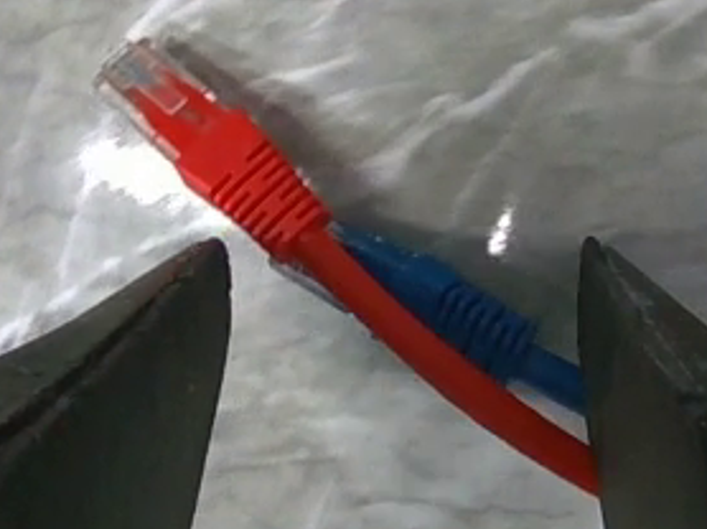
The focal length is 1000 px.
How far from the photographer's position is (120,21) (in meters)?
0.165

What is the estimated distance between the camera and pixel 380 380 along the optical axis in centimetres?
17.0

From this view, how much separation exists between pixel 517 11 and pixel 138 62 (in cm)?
6.3

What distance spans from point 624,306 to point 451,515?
2.80 inches

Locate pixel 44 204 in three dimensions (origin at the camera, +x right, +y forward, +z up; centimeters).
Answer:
(-5.5, 18.3, 1.1)

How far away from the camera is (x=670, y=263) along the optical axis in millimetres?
145

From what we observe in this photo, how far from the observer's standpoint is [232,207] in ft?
0.500

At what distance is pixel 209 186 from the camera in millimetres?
153

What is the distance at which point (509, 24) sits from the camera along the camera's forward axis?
14.1cm

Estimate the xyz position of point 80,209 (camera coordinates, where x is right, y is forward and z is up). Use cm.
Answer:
(-4.8, 18.1, 1.0)

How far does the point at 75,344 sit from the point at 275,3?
0.228 feet

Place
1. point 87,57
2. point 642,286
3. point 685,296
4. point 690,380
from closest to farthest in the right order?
point 690,380
point 642,286
point 685,296
point 87,57

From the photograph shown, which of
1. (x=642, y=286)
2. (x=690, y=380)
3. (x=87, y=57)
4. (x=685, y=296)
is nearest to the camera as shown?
(x=690, y=380)

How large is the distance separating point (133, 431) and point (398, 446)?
0.072 metres

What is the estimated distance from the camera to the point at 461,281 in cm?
15.4

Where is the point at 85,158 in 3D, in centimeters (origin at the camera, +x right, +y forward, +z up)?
(-4.6, 17.7, 1.9)

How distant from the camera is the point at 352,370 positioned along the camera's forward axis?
171 millimetres

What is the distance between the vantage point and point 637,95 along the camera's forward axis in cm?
13.8

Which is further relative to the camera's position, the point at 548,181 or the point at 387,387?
the point at 387,387

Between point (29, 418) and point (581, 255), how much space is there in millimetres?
85

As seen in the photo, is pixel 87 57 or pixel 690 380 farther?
pixel 87 57

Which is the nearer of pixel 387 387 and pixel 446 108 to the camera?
pixel 446 108
